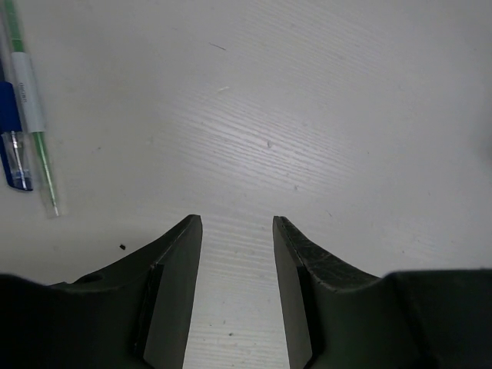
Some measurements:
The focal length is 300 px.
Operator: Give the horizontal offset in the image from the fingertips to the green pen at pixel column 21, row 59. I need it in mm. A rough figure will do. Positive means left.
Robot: 132
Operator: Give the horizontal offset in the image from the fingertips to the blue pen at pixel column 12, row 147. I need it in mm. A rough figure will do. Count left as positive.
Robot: 136
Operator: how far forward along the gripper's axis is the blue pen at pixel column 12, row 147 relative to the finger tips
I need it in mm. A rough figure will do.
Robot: 51
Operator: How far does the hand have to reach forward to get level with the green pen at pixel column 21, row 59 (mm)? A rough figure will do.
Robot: 94
